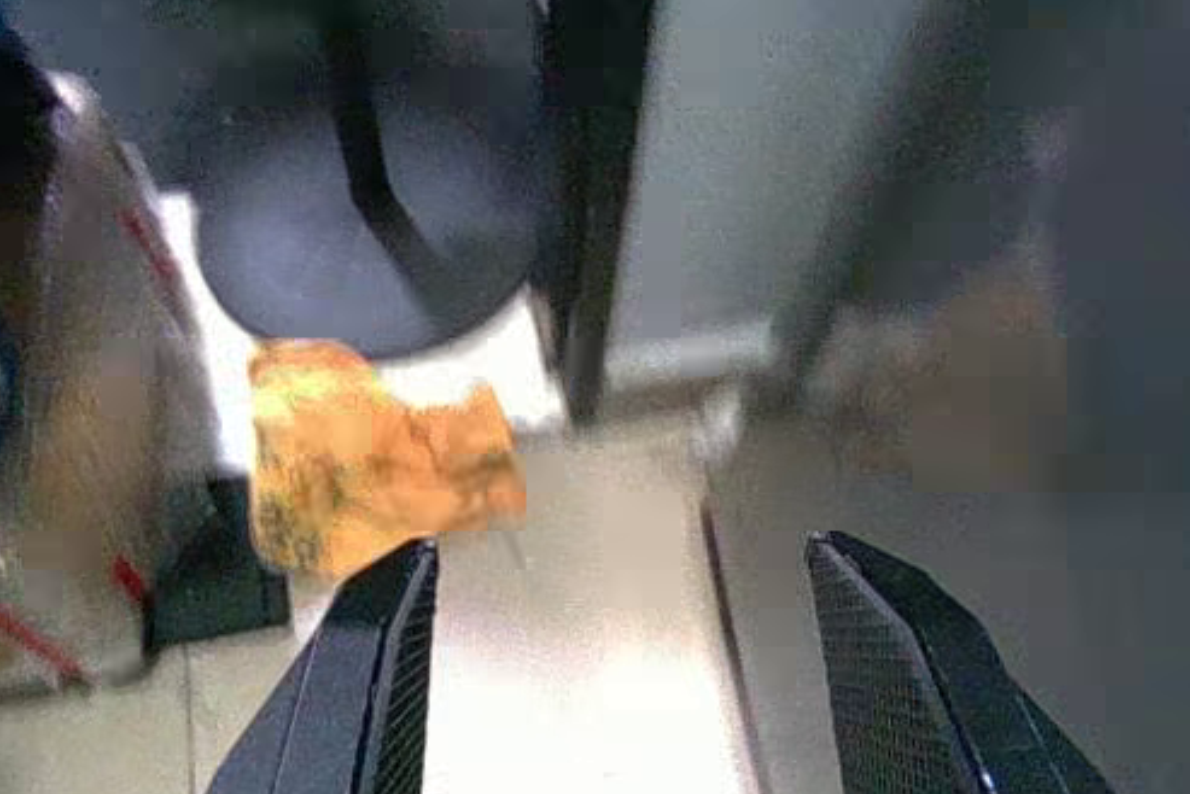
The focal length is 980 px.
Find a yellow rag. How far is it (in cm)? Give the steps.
Position in the image: (377, 486)
Opposite edges: (248, 464), (514, 459)
Size in the image = √((514 − 248)² + (464 − 459)²) = 266 px
Actual size ≈ 21.7 cm
Depth = focal length × actual size / size in the image = 980 × 21.7 / 266 = 79.9 cm
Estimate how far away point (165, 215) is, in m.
0.90
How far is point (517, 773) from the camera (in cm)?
72.3
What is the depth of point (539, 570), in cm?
80.8
